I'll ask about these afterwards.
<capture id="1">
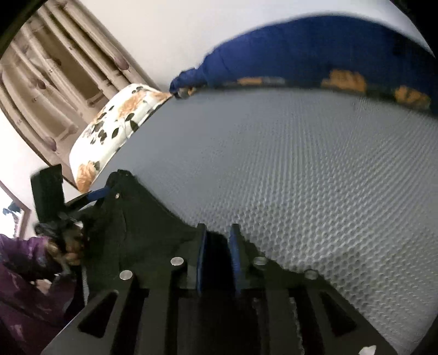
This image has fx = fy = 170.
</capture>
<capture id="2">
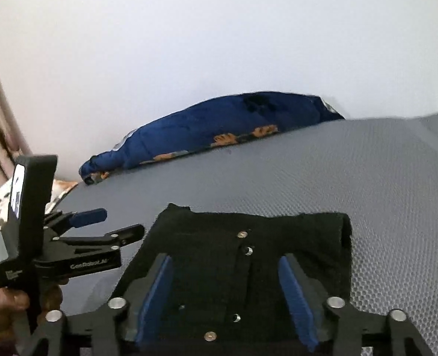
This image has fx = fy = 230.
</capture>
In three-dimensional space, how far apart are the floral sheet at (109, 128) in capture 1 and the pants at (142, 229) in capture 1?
71.3 centimetres
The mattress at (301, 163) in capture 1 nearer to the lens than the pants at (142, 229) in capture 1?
Yes
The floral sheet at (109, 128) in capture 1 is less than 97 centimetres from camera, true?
Yes
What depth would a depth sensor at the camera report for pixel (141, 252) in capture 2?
28.3 centimetres
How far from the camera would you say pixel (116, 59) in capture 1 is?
69.7 centimetres
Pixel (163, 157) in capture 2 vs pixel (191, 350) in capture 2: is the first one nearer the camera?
No
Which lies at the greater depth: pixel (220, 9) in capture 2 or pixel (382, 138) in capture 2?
Pixel (220, 9) in capture 2
